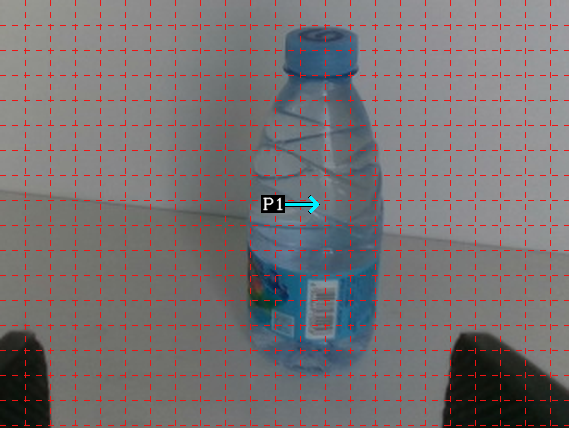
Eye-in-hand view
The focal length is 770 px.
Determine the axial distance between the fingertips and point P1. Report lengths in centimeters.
About 22.7 centimeters

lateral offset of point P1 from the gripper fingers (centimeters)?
Right 4.3 centimeters

